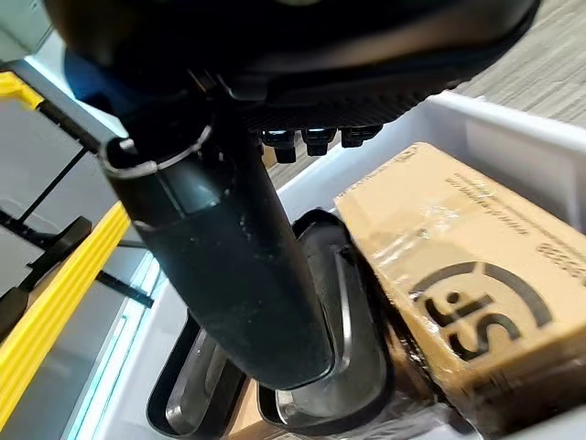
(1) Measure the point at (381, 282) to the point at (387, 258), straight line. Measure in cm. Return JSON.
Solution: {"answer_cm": 2.7}
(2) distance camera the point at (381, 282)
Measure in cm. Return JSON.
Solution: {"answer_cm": 26.3}
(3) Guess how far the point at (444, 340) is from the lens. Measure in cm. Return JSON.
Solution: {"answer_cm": 20.1}
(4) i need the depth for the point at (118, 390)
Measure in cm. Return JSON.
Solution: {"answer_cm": 36.5}
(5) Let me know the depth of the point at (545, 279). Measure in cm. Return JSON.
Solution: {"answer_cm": 18.8}
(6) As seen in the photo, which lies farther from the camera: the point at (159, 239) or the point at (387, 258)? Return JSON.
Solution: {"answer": "point at (387, 258)"}
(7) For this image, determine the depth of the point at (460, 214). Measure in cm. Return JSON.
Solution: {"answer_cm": 25.8}
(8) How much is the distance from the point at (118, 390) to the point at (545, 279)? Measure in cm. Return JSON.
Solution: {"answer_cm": 47.5}
